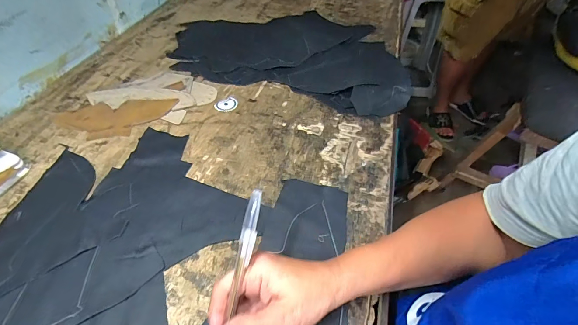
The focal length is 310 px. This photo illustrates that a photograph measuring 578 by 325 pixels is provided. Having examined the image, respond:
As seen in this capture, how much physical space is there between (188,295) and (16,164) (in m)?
0.309

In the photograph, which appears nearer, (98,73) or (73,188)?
(73,188)

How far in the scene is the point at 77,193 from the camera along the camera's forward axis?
40.2 centimetres

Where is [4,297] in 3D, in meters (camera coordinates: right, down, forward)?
(-0.286, 0.136, 0.316)

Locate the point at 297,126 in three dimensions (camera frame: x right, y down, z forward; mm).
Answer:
(14, -58, 509)

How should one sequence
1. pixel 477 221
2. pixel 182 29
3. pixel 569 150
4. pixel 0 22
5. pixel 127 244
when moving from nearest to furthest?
pixel 569 150 < pixel 477 221 < pixel 127 244 < pixel 0 22 < pixel 182 29

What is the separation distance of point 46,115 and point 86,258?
1.018ft

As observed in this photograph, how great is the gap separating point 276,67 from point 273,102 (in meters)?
0.098

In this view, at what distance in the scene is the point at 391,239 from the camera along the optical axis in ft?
1.019

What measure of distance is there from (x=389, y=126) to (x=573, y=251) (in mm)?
348

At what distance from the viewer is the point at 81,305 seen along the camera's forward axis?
0.310 metres

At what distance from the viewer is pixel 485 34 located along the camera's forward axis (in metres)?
1.213

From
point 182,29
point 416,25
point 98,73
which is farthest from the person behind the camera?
point 416,25

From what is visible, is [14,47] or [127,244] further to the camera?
[14,47]

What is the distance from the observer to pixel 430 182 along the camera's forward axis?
113.8 cm

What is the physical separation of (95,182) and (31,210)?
0.247 feet

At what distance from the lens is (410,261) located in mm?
292

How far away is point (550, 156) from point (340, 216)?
213 millimetres

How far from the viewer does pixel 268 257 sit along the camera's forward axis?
0.263m

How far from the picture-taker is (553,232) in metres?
0.250

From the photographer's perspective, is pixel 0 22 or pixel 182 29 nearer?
pixel 0 22

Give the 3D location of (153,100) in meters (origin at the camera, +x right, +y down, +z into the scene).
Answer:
(-0.230, -0.105, 0.535)

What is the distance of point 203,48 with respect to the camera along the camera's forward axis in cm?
66.9
